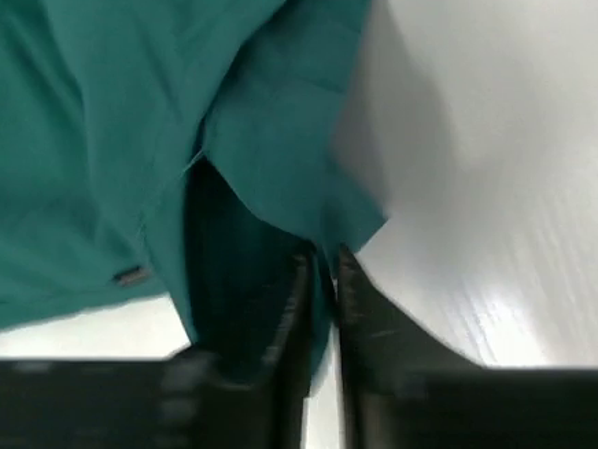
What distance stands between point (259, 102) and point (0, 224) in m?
0.16

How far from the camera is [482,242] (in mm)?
203

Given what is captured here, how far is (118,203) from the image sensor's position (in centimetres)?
23.7

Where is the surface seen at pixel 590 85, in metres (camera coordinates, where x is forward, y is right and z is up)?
(0.182, 0.102, 0.048)

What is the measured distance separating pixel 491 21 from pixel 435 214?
7.4 cm

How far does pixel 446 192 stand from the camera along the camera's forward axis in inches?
8.14

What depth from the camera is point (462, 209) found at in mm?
205

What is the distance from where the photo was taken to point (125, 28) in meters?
0.23

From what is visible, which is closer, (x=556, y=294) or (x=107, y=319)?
(x=556, y=294)

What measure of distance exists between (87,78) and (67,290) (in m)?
0.11

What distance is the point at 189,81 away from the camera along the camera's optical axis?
8.55 inches

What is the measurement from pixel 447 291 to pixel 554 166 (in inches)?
2.42

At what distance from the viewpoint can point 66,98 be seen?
0.26 metres

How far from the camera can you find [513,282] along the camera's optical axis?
0.20 meters

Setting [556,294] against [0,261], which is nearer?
[556,294]

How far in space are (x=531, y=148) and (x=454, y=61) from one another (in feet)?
0.14

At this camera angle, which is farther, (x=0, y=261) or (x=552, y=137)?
(x=0, y=261)

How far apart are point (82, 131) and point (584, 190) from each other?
0.22 metres

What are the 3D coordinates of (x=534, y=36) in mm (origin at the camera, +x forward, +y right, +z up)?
(189, 84, 67)

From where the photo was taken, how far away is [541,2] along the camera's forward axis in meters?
0.19

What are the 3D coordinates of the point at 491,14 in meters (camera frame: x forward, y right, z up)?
(0.194, 0.071, 0.077)
